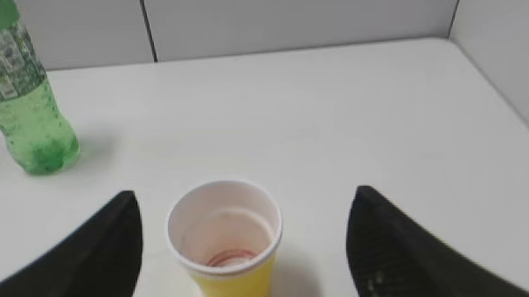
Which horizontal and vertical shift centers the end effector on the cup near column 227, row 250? 12 mm left; 130 mm down.
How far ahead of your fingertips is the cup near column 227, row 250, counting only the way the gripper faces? 149 mm.
